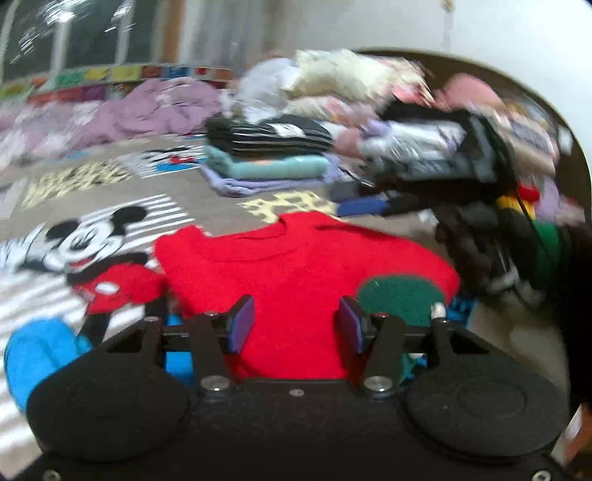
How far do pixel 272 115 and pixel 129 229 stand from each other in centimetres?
90.5

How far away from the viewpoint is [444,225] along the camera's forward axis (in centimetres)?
24.3

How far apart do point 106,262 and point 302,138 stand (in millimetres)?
359

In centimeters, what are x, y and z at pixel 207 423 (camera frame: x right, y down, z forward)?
(-1.9, 3.9, 4.7)

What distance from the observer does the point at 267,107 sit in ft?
3.485

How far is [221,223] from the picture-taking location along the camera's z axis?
33.7cm

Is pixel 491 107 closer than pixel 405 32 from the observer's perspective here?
Yes

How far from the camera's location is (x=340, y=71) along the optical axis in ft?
2.610

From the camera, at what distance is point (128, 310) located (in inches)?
7.07

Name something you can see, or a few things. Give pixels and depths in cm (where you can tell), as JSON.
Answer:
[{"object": "red sweater", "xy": [296, 266]}, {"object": "Mickey Mouse bedspread", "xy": [110, 236], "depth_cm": 27.2}, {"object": "purple quilt", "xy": [148, 111], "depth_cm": 112.2}]

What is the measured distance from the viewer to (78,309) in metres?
0.166

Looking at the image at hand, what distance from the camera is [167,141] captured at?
934 mm

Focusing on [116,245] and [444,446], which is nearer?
[444,446]

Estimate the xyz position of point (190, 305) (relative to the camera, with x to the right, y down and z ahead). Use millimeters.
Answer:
(-66, 40, 159)

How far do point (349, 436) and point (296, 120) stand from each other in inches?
21.94

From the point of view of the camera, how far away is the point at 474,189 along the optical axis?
0.212 metres

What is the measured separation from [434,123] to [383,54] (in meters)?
0.992

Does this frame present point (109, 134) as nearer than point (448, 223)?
No
